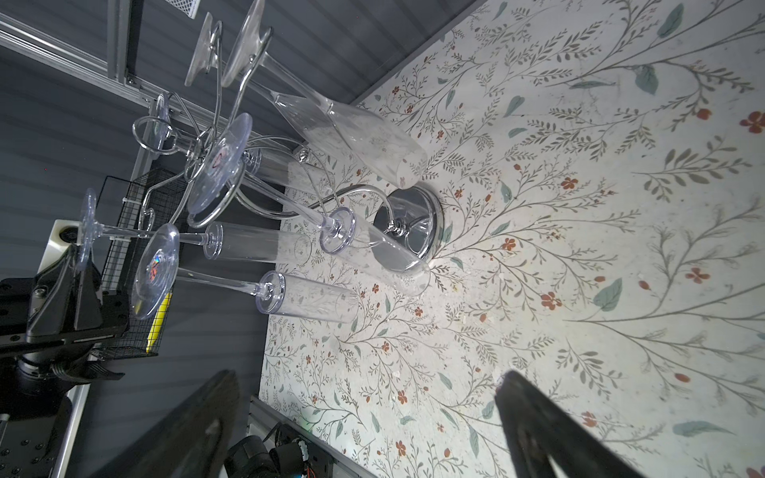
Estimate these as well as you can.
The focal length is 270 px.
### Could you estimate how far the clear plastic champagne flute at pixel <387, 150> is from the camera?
29.1 centimetres

